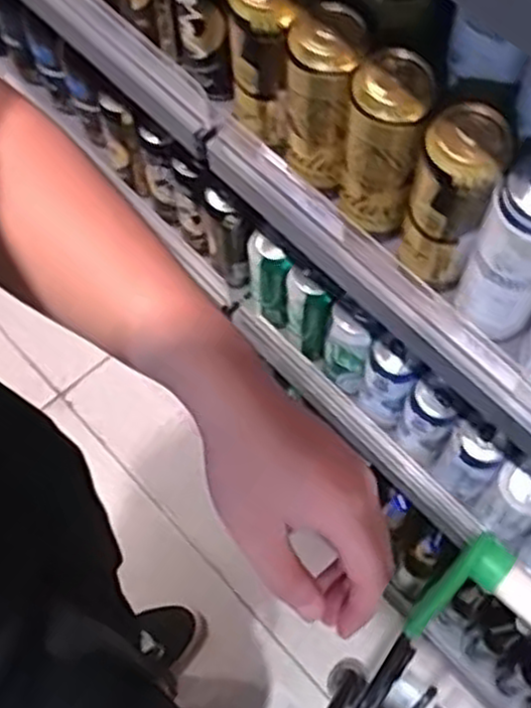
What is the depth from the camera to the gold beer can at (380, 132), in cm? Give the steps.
Edge pixels: (407, 50), (355, 225)
True span across the view ≈ 14.9 cm
Span in the image = √((407 − 355)² + (225 − 50)²) = 183 px
Focal length ≈ 780 px
Distance = focal length × true span ÷ span in the image = 780 × 14.9 ÷ 183 = 63.5 cm
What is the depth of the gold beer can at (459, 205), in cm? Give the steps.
Edge pixels: (487, 104), (412, 274)
True span across the view ≈ 14.8 cm
Span in the image = √((487 − 412)² + (274 − 104)²) = 186 px
Distance = focal length × true span ÷ span in the image = 780 × 14.8 ÷ 186 = 62.1 cm
